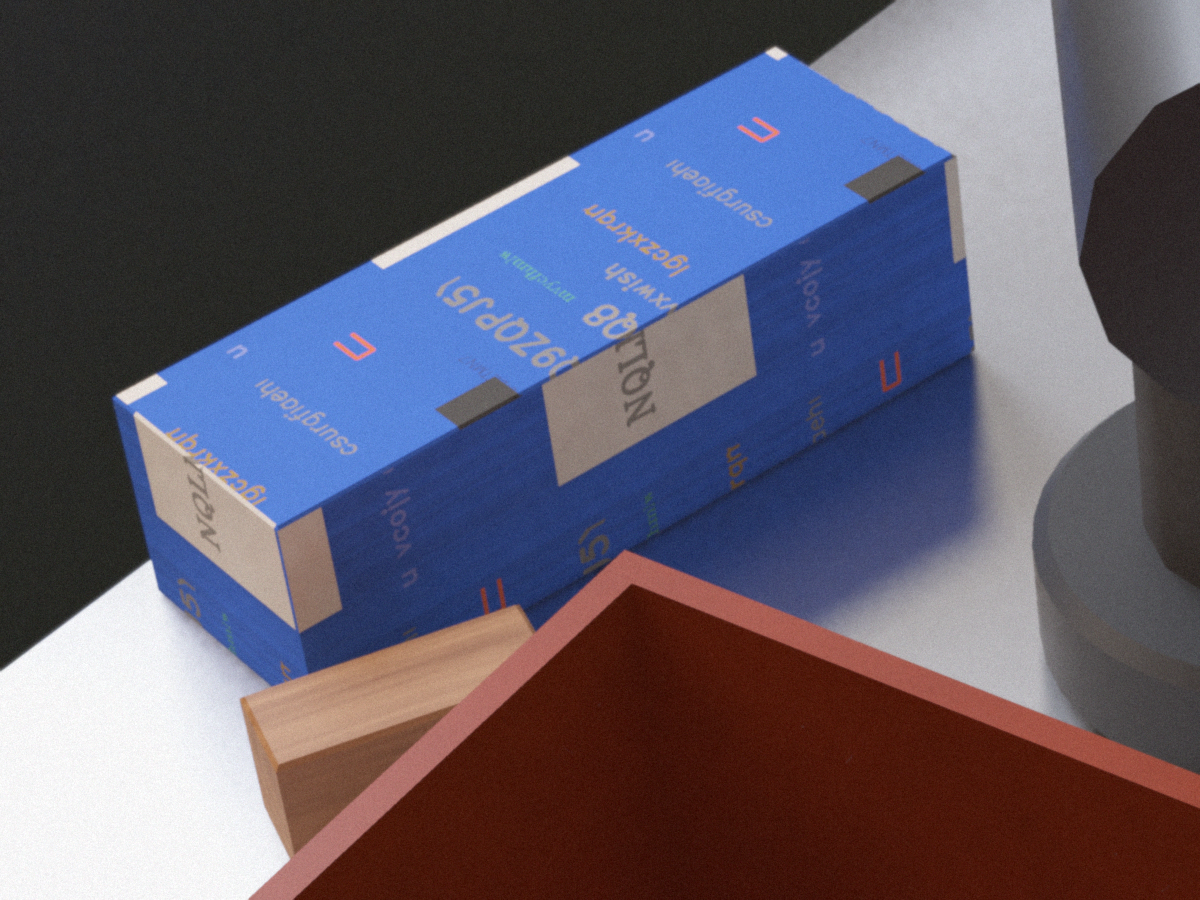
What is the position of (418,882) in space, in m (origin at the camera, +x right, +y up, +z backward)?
(-0.036, -0.086, -0.930)

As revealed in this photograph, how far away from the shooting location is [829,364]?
1.176 m

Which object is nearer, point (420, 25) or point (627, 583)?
point (627, 583)

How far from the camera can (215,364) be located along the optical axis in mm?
1139

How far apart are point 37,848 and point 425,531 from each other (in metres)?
0.119

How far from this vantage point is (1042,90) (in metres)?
1.300

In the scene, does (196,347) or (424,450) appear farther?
(196,347)

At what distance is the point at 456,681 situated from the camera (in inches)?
42.30

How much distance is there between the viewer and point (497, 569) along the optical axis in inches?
44.72

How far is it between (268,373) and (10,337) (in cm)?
27.6

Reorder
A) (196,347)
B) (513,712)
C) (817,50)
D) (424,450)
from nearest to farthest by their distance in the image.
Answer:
(513,712)
(424,450)
(196,347)
(817,50)

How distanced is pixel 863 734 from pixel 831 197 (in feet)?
0.832

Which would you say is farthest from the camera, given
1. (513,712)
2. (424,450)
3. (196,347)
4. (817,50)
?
(817,50)

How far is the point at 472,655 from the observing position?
3.547 ft

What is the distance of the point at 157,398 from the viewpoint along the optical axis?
1.131m

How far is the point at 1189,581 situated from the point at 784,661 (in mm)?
163

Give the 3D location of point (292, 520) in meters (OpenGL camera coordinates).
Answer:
(-0.072, -0.016, -1.087)

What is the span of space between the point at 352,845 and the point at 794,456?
30.2 cm

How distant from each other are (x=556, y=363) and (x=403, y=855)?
22.5 cm

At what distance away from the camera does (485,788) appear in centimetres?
93.9

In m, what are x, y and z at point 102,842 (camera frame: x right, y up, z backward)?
(-0.117, -0.093, -1.101)

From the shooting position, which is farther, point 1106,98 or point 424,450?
point 424,450

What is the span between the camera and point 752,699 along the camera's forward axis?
0.956 meters
